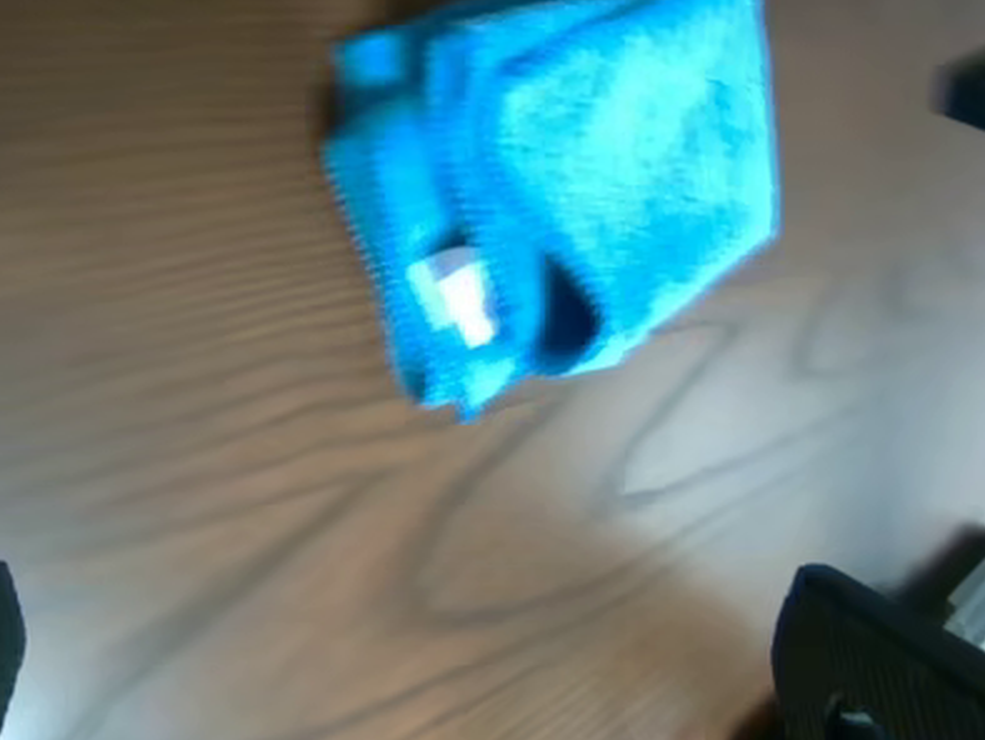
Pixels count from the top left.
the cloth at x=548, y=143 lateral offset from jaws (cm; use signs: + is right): +4.0
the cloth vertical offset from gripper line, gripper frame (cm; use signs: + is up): +2.1
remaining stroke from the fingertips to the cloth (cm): 13.3
